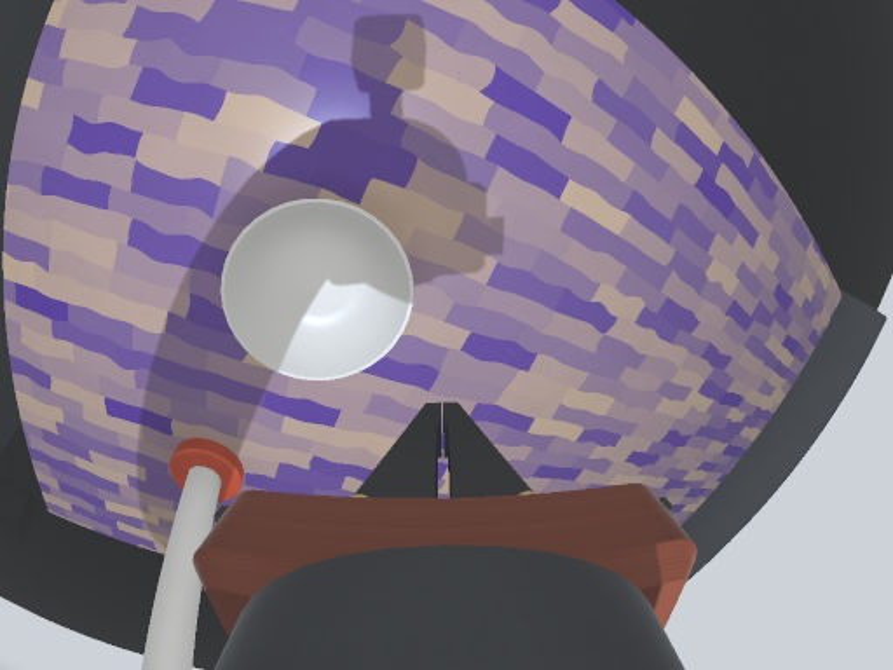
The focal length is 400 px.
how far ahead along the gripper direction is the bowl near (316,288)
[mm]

181mm.

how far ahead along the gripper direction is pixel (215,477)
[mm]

186mm.

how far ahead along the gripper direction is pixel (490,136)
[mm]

181mm.

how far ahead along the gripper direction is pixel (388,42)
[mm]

141mm.

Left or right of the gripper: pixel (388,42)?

Left.

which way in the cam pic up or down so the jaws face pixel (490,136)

Up.

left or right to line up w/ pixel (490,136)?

Right.

